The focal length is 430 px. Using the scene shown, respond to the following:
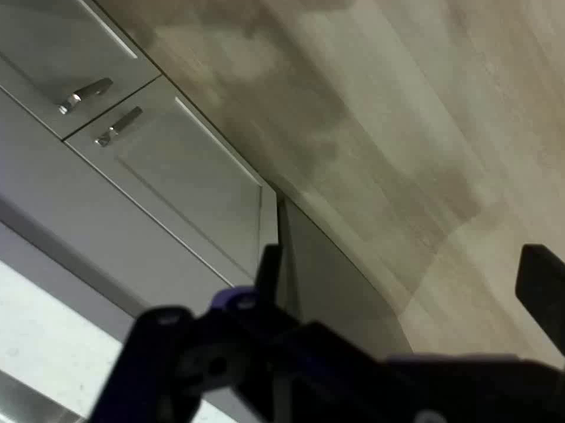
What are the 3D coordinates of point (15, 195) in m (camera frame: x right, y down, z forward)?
(-0.260, -0.016, 0.448)

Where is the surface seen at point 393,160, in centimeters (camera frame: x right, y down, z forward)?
(35.9, -16.5, 137.2)

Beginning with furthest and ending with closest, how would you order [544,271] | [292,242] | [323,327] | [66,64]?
1. [292,242]
2. [66,64]
3. [544,271]
4. [323,327]

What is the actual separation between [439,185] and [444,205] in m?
0.079

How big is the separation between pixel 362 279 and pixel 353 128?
532 millimetres

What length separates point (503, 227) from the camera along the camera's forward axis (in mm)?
1486

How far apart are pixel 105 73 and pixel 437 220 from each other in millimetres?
1106

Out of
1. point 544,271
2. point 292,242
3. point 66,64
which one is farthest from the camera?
point 292,242

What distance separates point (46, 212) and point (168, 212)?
223 millimetres

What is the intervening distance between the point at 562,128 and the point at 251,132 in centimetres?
100.5

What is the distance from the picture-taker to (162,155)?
2.671 ft

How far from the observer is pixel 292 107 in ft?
4.232

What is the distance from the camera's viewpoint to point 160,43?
1.211m

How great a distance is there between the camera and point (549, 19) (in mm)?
1203

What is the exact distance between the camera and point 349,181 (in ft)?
4.590

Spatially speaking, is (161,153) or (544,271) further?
(161,153)

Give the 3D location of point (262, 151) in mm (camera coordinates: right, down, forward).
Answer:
(-59, -185, 1345)

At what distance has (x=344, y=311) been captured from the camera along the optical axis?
39.47 inches

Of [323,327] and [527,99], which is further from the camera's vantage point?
[527,99]

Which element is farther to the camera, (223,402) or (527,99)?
(527,99)

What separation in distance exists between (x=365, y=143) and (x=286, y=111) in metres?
0.264

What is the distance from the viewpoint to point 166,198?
711 mm

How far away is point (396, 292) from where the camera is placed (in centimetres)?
159.1
